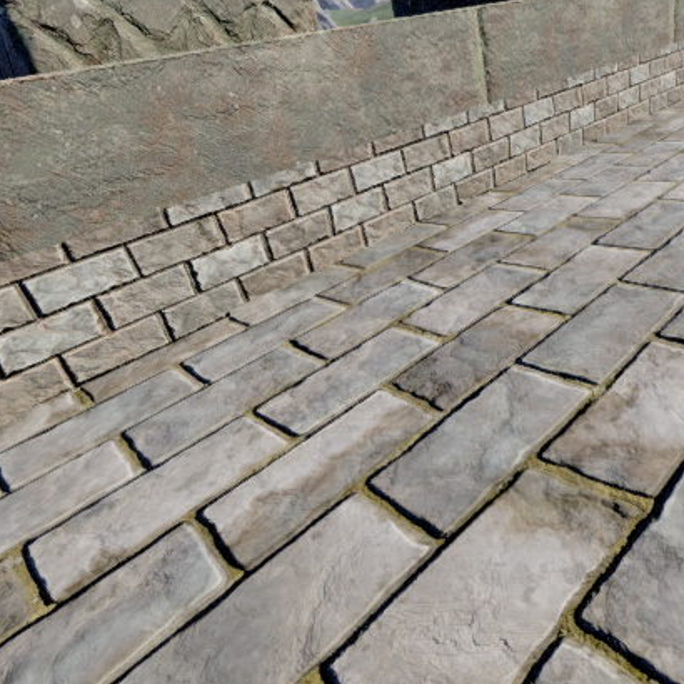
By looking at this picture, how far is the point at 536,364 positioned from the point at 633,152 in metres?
2.75

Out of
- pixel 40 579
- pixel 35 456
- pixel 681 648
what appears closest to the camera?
pixel 681 648

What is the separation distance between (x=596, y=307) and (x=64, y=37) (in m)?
2.22

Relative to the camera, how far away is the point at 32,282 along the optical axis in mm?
2076

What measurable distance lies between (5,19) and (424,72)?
184 cm

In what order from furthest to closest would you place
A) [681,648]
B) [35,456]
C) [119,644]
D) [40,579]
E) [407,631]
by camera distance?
[35,456] > [40,579] > [119,644] > [407,631] > [681,648]

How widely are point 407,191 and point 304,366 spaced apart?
4.97ft

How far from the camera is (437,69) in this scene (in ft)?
9.50

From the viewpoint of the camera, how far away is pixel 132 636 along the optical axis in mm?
1114

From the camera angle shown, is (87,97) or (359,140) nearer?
(87,97)

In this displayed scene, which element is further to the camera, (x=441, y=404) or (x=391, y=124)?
(x=391, y=124)

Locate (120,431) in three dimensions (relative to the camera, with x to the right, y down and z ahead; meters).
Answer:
(-0.70, 0.29, 1.86)

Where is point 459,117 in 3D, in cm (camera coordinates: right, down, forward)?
(71, -134, 309)

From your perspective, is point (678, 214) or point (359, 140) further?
point (359, 140)

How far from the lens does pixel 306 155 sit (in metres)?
2.56

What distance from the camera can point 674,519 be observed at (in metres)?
0.97

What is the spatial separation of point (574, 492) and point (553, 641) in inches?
14.3

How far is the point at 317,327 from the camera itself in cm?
217

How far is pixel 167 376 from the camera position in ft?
6.92

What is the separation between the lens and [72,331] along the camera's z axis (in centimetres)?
219

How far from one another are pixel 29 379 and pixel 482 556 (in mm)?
1813

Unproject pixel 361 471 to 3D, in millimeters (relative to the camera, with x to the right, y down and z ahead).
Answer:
(58, 331, 1387)

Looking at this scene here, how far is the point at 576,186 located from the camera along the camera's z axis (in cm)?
304
